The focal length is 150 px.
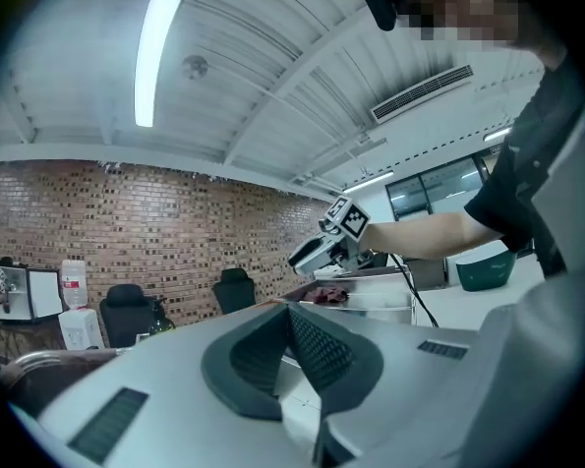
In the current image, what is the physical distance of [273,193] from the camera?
3.682 metres

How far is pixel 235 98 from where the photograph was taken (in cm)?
162.8

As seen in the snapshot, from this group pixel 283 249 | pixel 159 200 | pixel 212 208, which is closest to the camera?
pixel 159 200

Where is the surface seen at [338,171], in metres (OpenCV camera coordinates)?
(1.490, -1.990, 4.377)

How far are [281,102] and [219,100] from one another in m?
0.956

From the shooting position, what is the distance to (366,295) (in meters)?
0.792

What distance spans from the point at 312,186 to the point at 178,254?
13.707 feet

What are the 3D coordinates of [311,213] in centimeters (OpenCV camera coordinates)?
(59.7, -64.3, 465.4)

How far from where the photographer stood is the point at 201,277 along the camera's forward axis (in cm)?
218.9

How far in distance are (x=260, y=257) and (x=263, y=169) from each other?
2247 mm

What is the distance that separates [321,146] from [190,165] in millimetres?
2848

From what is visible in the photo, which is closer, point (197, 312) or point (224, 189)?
point (197, 312)

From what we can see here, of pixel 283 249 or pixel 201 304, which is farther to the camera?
pixel 283 249

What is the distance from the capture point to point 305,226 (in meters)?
4.325

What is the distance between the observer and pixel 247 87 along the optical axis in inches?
58.61

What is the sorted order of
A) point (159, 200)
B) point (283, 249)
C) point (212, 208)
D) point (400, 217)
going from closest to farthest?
point (159, 200), point (212, 208), point (283, 249), point (400, 217)

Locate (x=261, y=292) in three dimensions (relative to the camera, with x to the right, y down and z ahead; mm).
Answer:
(-642, 1211, 2932)

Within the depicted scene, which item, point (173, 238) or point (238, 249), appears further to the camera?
point (238, 249)

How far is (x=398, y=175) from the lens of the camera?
179.84 inches

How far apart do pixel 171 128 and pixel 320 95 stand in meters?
2.597

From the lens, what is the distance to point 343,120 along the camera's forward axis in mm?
2342

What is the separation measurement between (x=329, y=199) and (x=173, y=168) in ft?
16.217

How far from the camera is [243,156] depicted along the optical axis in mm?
3029
